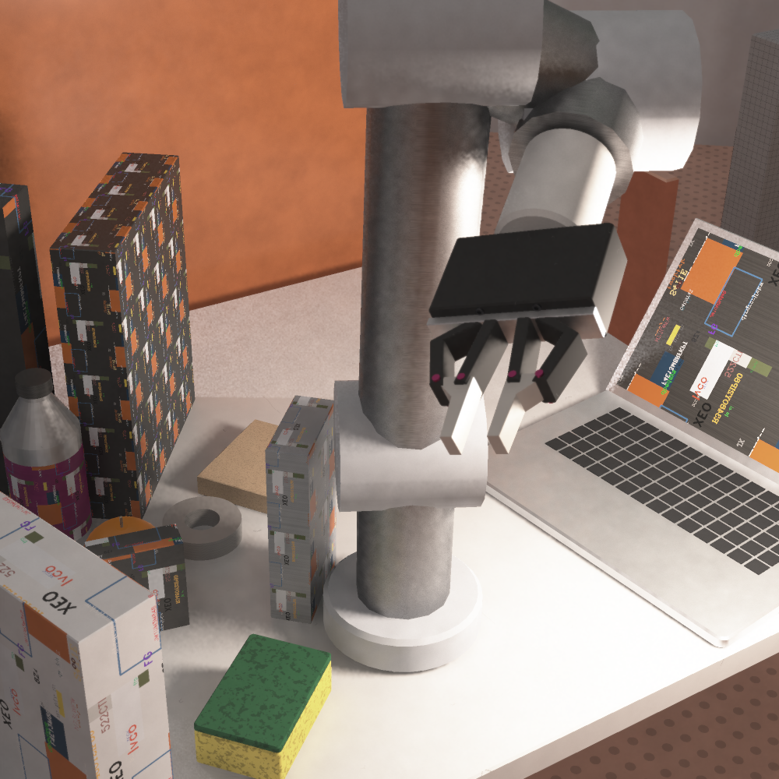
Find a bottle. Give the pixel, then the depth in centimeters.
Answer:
[47, 456], 112.2 centimeters

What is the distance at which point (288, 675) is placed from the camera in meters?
1.005

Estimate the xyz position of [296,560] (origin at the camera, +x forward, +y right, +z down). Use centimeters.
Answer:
(108.0, -7.6, 13.9)

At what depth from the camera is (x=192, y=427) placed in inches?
53.89

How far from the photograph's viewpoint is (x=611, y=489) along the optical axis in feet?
4.159

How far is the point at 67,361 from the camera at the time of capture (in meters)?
1.146

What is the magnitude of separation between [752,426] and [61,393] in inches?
28.32

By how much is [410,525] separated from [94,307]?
0.330m

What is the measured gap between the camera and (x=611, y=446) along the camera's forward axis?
1.329 meters

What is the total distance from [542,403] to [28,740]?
0.715 meters

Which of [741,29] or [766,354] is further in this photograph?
[741,29]

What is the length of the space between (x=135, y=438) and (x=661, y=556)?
482 mm

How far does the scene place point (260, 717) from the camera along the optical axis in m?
0.967

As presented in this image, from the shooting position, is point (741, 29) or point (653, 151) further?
point (741, 29)

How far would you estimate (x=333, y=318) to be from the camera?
157.8 cm

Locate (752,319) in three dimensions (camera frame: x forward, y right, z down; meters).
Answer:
(1.334, 0.365, -0.071)

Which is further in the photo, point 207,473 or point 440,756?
point 207,473

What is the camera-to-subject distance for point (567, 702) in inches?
40.99
